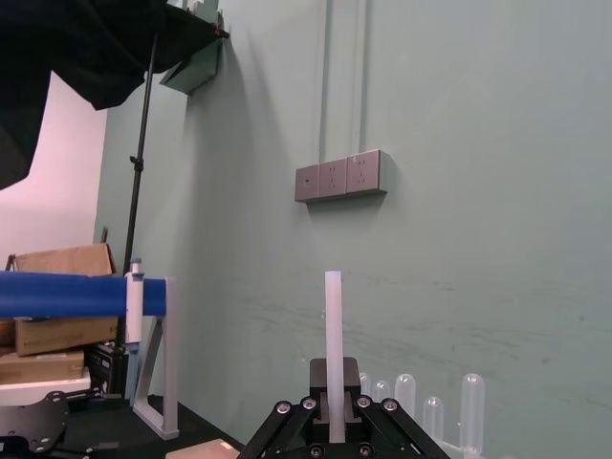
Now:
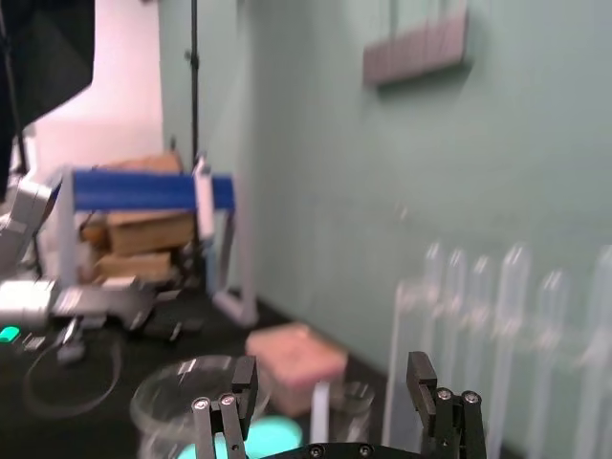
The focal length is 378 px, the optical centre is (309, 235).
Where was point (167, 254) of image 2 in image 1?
[81, 354]
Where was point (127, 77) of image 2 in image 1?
[66, 168]
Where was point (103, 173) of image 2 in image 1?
[25, 276]
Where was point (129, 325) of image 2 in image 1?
[36, 446]
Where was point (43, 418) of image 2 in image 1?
out of view
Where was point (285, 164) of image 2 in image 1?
[220, 265]
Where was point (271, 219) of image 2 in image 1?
[202, 319]
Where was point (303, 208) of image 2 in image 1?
[235, 310]
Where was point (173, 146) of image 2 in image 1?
[105, 237]
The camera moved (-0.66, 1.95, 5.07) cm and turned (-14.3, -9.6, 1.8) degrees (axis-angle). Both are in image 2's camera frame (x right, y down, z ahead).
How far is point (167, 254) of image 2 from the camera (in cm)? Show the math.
In image 1: (81, 354)
Lens distortion: small
Corrected for the turn = (81, 354) rotated by (14.3, 9.6, -1.8) degrees = (170, 256)
Disparity in x = 170 - 167 = 3 px, too small to triangulate
Depth by eye: about 183.4 cm
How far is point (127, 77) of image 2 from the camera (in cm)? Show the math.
In image 1: (66, 168)
Lens distortion: small
Corrected for the turn = (66, 168) rotated by (14.3, 9.6, -1.8) degrees = (131, 82)
Disparity in y = 82 - 77 = 5 px, too small to triangulate
Depth by eye: about 232.3 cm
